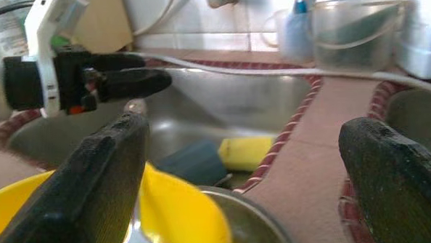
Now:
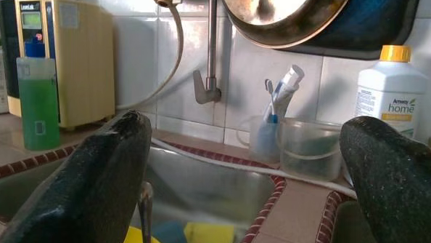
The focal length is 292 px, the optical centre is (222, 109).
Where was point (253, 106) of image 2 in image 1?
[278, 0]
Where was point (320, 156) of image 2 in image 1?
[363, 40]
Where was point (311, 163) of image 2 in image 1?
[352, 52]
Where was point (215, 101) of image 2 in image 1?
[233, 3]
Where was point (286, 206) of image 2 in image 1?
[323, 106]
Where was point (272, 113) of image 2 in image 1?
[299, 0]
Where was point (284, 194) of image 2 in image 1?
[320, 94]
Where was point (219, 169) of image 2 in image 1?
[247, 79]
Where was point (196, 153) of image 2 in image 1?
[221, 65]
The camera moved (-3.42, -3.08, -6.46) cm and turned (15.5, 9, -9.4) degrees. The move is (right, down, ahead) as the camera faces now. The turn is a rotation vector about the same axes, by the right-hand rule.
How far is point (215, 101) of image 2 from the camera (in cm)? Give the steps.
Same point in image 1: (233, 3)
Lens distortion: small
Corrected for the turn = (233, 3) rotated by (-15.5, -9, 9.4) degrees = (198, 85)
Parallax in x = 198 − 215 = -17 px
Pixels from centre = 198 − 222 = -24 px
Depth = (focal length × move right − pixels from centre × move ahead) ÷ parallax = (292 × (-3.42) − (-24) × (-6.46)) ÷ (-17) = (-998.64 − 155.04) ÷ (-17) = -1153.68 ÷ (-17) = 67.9 cm
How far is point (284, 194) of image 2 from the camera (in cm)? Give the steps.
Same point in image 1: (320, 94)
Lens distortion: small
Corrected for the turn = (320, 94) rotated by (-15.5, -9, 9.4) degrees = (268, 185)
Parallax in x = 268 − 284 = -16 px
Pixels from centre = 268 − 222 = 46 px
Depth = (focal length × move right − pixels from centre × move ahead) ÷ parallax = (292 × (-3.42) − 46 × (-6.46)) ÷ (-16) = (-998.64 − (-297.16)) ÷ (-16) = -701.48 ÷ (-16) = 43.8 cm
